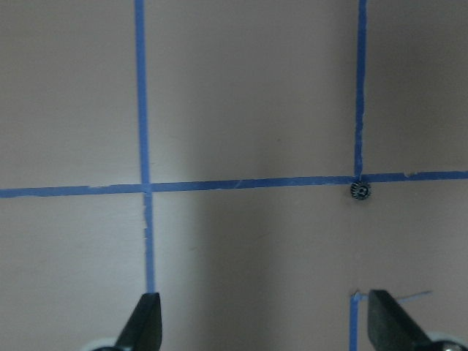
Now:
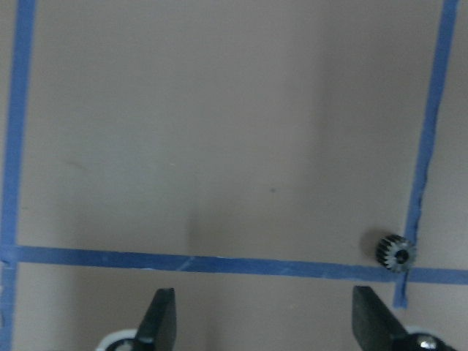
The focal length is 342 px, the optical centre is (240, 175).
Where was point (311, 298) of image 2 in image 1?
[307, 197]
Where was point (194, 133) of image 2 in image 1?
[234, 114]
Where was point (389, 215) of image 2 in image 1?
[344, 146]
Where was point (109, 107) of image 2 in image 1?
[190, 106]
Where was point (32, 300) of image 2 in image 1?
[161, 211]
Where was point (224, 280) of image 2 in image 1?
[259, 191]
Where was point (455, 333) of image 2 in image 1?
[394, 210]
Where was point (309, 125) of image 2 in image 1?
[294, 102]
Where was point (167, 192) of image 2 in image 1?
[224, 147]
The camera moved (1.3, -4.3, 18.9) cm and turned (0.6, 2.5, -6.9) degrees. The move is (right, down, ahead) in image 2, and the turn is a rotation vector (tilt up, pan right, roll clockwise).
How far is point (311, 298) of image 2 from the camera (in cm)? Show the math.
Match in image 1: (307, 197)
Lens distortion: small
Without the rotation = (307, 197) rotated by (-0.6, -2.5, 6.9) degrees = (288, 207)
Shift in y = 207 − 298 = -91 px
Pixels from centre = 207 − 175 = 32 px
Depth = (focal length × move down − pixels from centre × move ahead) / shift = (342 × (-4.3) − 32 × 18.9) / (-91) = (-1470.6 − 604.8) / (-91) = -2075.4 / (-91) = 22.8 cm
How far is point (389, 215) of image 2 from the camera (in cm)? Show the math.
Match in image 1: (344, 146)
Lens distortion: small
Without the rotation = (344, 146) rotated by (-0.6, -2.5, 6.9) degrees = (330, 162)
Shift in x = 330 − 389 = -59 px
Pixels from centre = 330 − 240 = 90 px
Depth = (focal length × move right − pixels from centre × move ahead) / shift = (342 × 1.3 − 90 × 18.9) / (-59) = (444.6 − 1701) / (-59) = -1256.4 / (-59) = 21.3 cm
